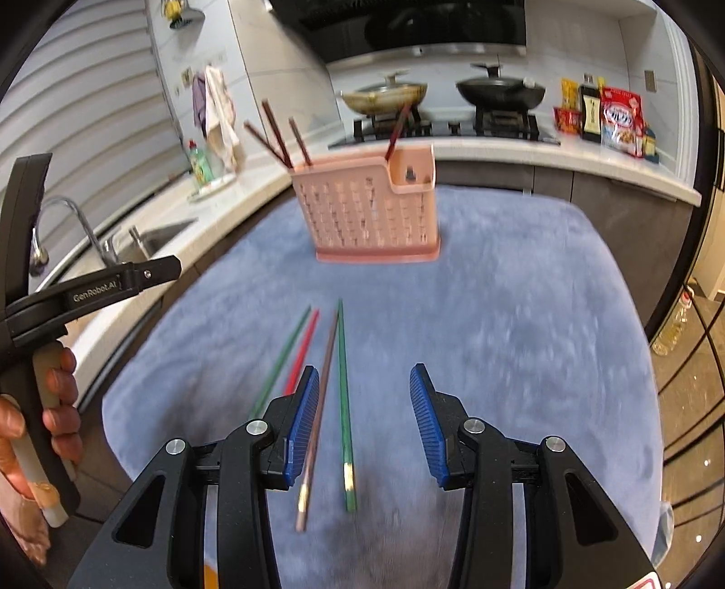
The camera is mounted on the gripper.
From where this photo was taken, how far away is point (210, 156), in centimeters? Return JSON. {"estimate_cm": 89.7}
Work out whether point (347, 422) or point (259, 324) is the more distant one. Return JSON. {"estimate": "point (259, 324)"}
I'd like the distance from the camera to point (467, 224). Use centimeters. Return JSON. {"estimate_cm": 42.4}
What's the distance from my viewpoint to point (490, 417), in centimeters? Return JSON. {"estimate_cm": 20.4}
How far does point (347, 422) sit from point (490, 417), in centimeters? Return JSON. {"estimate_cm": 12.2}
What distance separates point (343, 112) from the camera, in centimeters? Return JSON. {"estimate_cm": 116.2}
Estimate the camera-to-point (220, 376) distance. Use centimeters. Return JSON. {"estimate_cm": 29.0}
